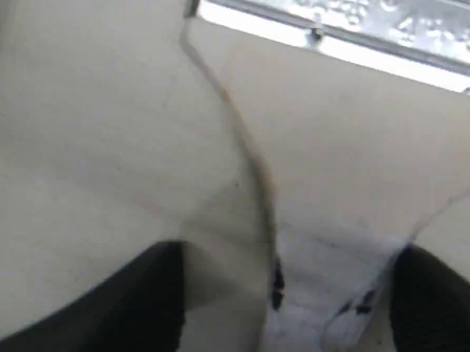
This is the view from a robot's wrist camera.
required lateral move for the silver ferrule at [415, 57]:
Right
Tool tip up/down in camera frame to the silver ferrule at [415, 57]:
Up
fingertips → the wooden handle at [310, 293]:
0.3 in
TCP to the silver ferrule at [415, 57] along tool axis:
0.4 in
